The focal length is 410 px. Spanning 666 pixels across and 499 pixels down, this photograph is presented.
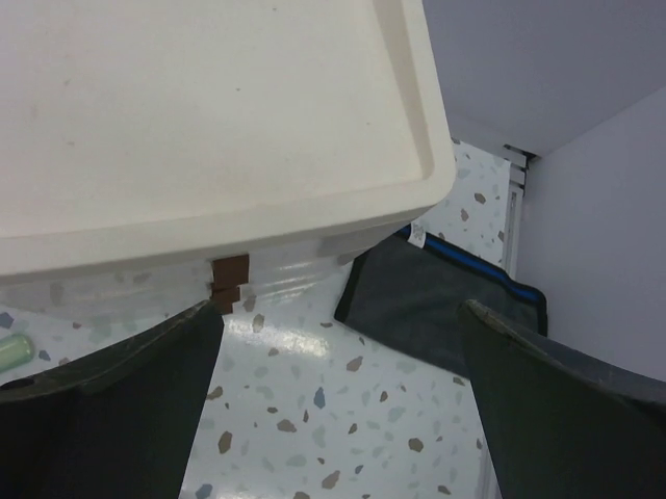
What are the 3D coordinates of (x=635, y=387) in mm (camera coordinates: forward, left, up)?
(68, -49, -22)

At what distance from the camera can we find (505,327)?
0.109 meters

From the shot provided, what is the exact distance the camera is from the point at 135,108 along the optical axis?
0.205m

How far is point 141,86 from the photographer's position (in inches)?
8.17

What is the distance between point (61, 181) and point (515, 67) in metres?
0.492

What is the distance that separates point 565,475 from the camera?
0.253 ft

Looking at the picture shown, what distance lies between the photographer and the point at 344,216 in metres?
0.218

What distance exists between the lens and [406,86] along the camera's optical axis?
250 mm

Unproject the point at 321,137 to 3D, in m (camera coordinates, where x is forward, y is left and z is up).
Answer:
(0.234, 0.012, 0.068)

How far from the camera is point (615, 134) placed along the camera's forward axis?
507 millimetres

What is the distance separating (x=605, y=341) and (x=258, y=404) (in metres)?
0.376

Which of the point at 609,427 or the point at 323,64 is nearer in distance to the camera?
the point at 609,427

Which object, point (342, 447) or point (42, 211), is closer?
point (42, 211)

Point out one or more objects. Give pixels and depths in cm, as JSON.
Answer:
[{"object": "dark navy pouch", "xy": [437, 301], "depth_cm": 49.7}]

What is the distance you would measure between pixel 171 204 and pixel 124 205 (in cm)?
2.1

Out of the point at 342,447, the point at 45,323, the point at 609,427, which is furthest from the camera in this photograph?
the point at 342,447

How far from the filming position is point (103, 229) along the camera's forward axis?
0.584ft

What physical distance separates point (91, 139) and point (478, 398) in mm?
203
